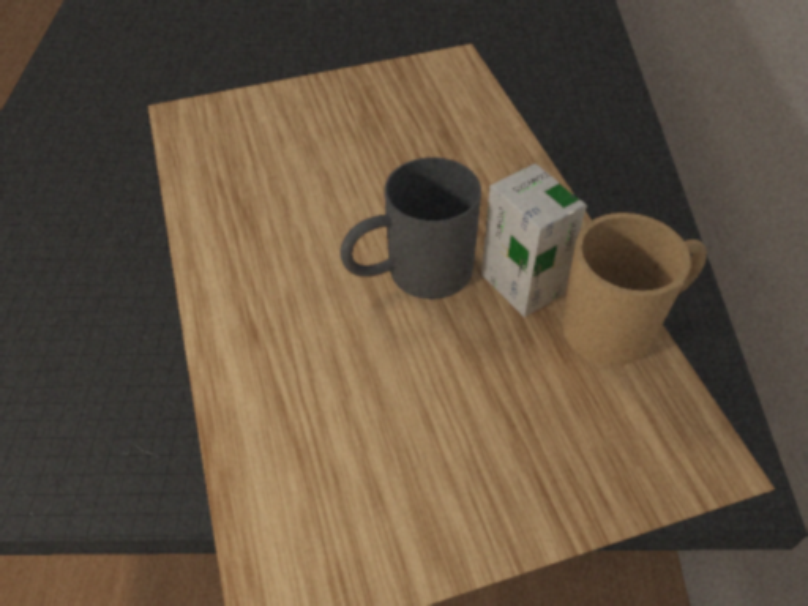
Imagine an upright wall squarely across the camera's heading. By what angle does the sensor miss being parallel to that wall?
51°
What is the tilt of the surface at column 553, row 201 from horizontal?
0°
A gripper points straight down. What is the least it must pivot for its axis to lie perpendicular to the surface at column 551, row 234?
89°
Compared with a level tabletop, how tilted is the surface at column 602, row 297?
88°
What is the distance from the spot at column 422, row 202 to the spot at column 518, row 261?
105 mm
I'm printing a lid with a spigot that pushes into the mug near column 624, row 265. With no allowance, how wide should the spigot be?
70 mm
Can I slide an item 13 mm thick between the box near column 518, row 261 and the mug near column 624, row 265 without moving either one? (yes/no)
no
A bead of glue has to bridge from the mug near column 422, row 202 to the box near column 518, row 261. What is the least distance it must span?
6 mm
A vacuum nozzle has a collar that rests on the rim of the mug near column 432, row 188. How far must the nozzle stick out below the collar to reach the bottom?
82 mm
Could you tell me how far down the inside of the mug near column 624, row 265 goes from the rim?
86 mm
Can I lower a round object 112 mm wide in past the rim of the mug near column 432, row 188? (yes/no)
no
